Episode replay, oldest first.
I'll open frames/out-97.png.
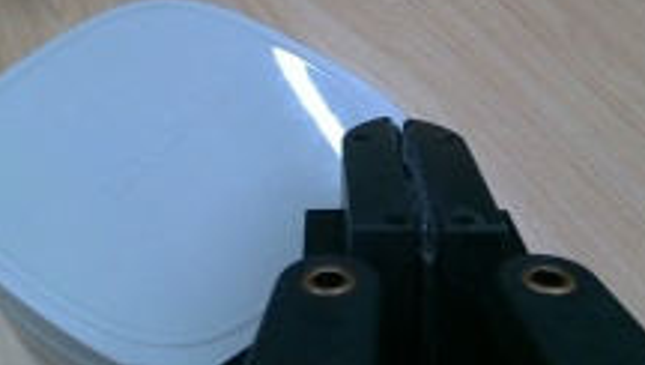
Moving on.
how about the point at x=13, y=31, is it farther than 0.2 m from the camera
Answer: Yes.
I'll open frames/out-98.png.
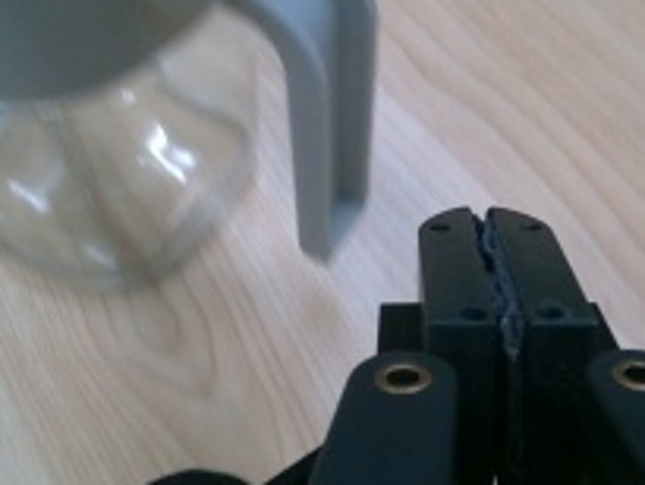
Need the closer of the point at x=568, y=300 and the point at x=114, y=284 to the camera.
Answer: The point at x=568, y=300.
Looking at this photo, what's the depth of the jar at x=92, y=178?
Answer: 0.198 m.
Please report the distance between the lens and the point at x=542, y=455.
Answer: 0.077 m.
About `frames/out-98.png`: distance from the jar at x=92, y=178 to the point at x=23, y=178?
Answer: 0.018 m.
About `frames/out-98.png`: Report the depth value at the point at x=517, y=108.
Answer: 0.222 m.
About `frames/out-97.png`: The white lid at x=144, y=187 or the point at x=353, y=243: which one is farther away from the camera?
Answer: The white lid at x=144, y=187.
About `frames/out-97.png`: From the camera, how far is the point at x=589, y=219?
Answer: 0.258 m.
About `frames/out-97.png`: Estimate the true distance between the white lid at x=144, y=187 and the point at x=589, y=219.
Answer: 0.200 m.
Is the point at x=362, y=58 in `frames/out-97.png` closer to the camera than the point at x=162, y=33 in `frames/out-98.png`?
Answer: No.
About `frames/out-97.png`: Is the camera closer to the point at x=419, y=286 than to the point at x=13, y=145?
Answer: Yes.
